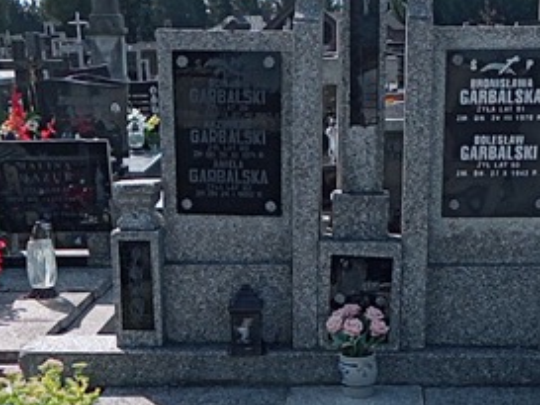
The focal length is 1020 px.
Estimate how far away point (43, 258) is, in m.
4.532
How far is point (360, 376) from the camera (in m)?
3.614
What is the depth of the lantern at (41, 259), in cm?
459.8
